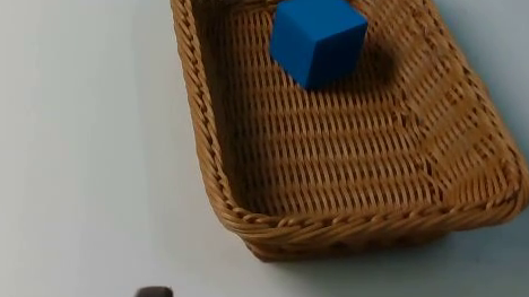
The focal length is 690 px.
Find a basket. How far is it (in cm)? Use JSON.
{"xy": [194, 78], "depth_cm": 47.4}
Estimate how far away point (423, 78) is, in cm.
51.9
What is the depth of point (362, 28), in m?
0.524
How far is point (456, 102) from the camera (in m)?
0.482
